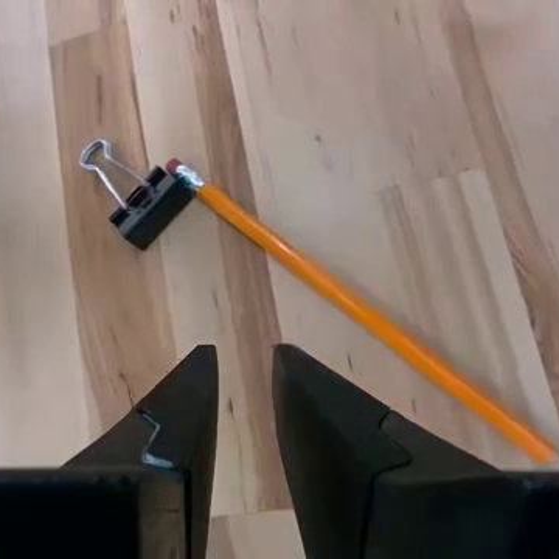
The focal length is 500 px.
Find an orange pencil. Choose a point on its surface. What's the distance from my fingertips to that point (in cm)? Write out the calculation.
Where the fingertips would meet: at (254, 371), depth ≈ 11.0 cm
Orange pencil: at (416, 354), depth ≈ 18.4 cm
Ahead = object depth - fingertip depth = 18.4 - 11.0 = 7.4 cm
Right of the fingertips ≈ 6.6 cm
Down from the fingertips ≈ 0.7 cm
Straight-line distance = sqrt(ahead^2 + right^2 + down^2) = sqrt(7.4^2 + 6.6^2 + 0.7^2) = 9.9 cm
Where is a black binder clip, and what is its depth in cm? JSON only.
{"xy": [162, 196], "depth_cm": 21.2}
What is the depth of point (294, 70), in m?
0.218
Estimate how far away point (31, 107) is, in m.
0.251
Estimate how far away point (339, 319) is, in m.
0.196
